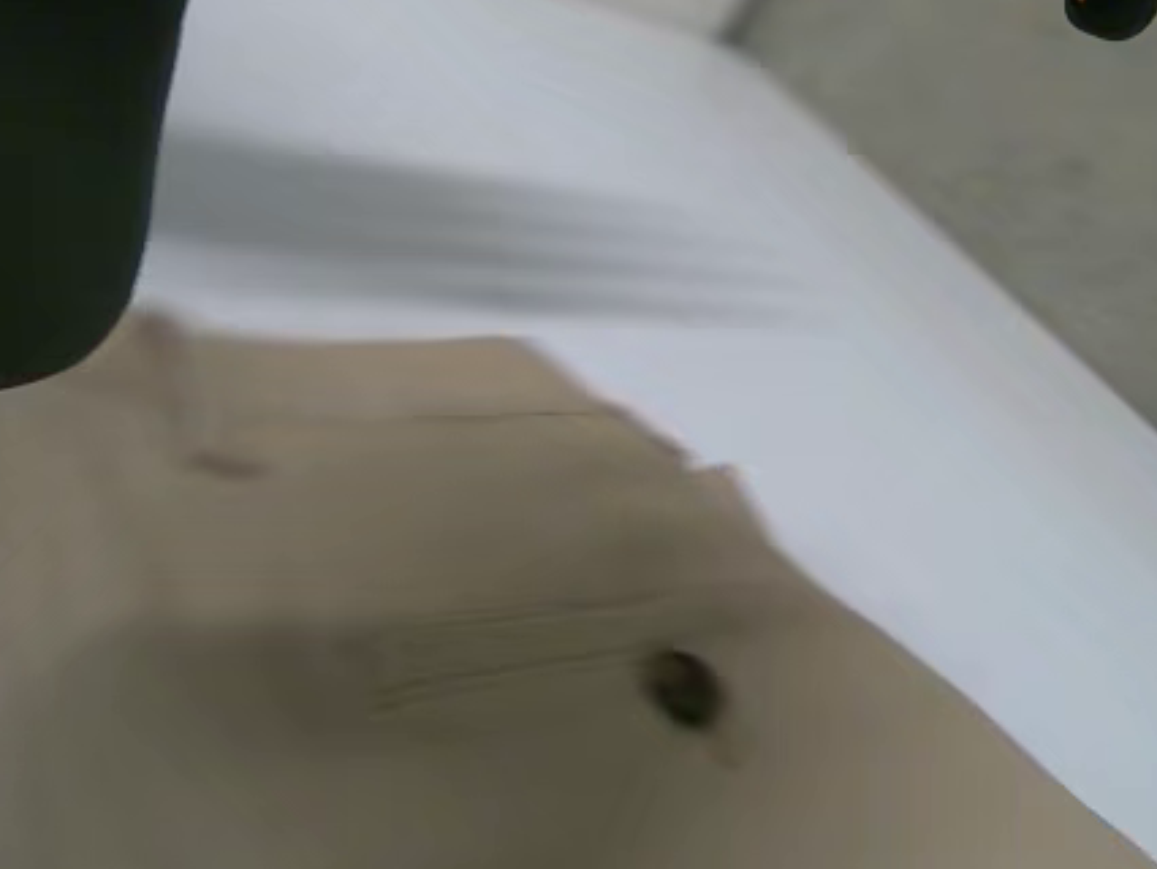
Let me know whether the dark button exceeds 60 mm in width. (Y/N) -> N
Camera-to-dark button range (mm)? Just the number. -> 296
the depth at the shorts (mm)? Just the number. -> 247
